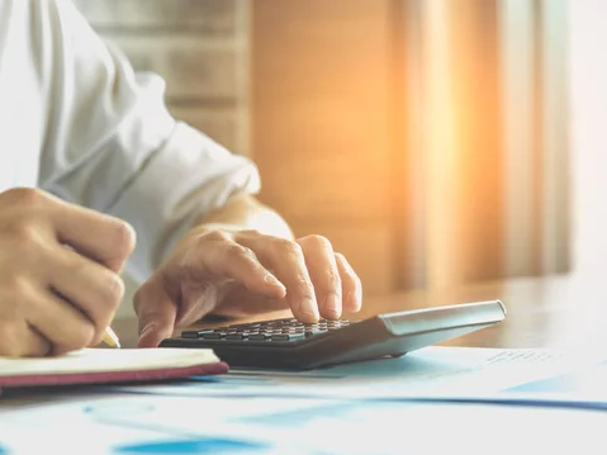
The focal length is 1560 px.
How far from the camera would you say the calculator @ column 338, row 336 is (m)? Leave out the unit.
0.766
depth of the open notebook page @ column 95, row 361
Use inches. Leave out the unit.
28.3
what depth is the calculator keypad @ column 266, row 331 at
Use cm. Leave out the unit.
82.5
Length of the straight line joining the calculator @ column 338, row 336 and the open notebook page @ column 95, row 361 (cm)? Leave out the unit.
12.5
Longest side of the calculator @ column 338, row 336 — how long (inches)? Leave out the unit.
6.7
